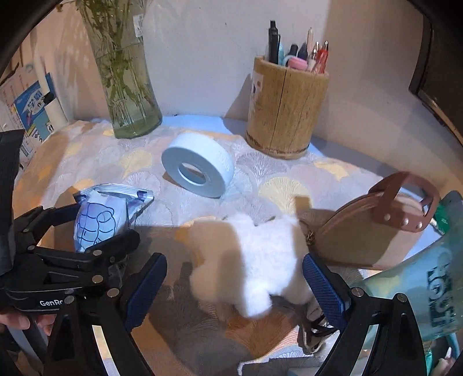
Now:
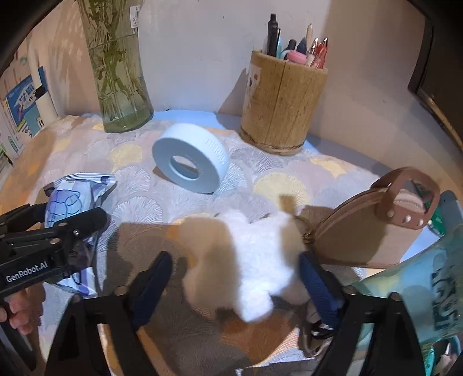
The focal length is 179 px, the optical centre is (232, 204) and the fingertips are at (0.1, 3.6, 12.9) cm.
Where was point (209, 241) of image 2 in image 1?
[216, 243]
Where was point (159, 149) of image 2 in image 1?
[168, 157]
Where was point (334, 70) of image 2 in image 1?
[335, 74]
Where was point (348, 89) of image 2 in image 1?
[351, 91]
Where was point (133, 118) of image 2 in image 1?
[142, 124]
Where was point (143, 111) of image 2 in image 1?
[152, 117]
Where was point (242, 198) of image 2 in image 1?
[248, 202]
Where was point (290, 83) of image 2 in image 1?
[291, 89]
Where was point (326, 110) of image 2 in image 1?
[330, 113]
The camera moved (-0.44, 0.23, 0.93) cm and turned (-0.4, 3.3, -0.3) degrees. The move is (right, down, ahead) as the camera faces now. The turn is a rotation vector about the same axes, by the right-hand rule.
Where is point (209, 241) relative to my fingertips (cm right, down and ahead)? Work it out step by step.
Match in image 1: (216, 243)
Lens distortion: small
Corrected for the turn = (216, 243) rotated by (0.4, -3.3, 0.3) degrees = (205, 242)
Shift in x = 205 - 209 = -4 px, too small to triangulate
Depth: about 12.1 cm
Right of the camera = (x - centre x) * depth / focal length = (209 - 232) * 12.1 / 179 = -1.6 cm
Down from the camera = (y - centre y) * depth / focal length = (241 - 204) * 12.1 / 179 = 2.5 cm
Offset = (right, down, depth) - fingertips = (-1.6, 2.5, 12.1) - (0.1, 3.6, 12.9) = (-1.7, -1.1, -0.8) cm
If I closed now, would that point be between the fingertips? maybe
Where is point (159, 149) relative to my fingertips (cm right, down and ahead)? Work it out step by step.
Match in image 1: (168, 157)
Lens distortion: small
Corrected for the turn = (168, 157) rotated by (0.4, -3.3, 0.3) degrees = (156, 154)
Shift in y = 154 - 149 = 5 px, too small to triangulate
Depth: about 13.1 cm
Right of the camera: about -5.9 cm
Down from the camera: about -4.4 cm
Offset = (right, down, depth) - fingertips = (-5.9, -4.4, 13.1) - (0.1, 3.6, 12.9) = (-6.0, -8.0, 0.2) cm
If I closed now, would that point be between the fingertips? no
